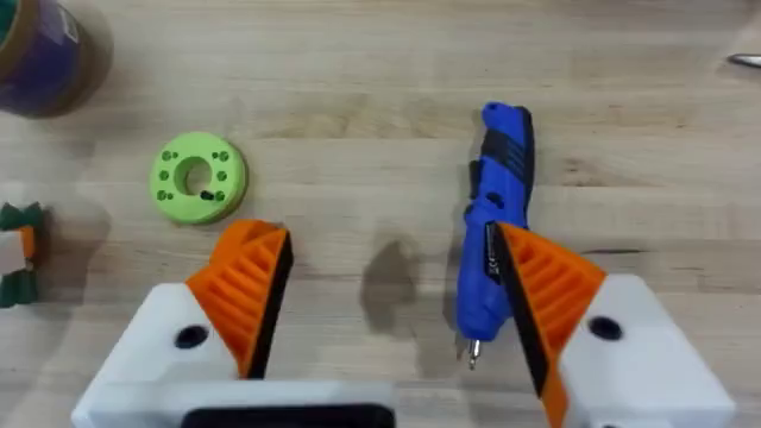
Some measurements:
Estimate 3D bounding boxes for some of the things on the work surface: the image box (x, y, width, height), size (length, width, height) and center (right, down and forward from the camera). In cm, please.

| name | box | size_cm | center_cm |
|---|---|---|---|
| blue screwdriver | [457, 102, 78, 268] | [21.7, 5.1, 4.6] | [9.5, 1.4, 37.3] |
| green plastic ring | [150, 132, 97, 92] | [8.9, 8.6, 2.2] | [-17.1, -3.3, 41.9] |

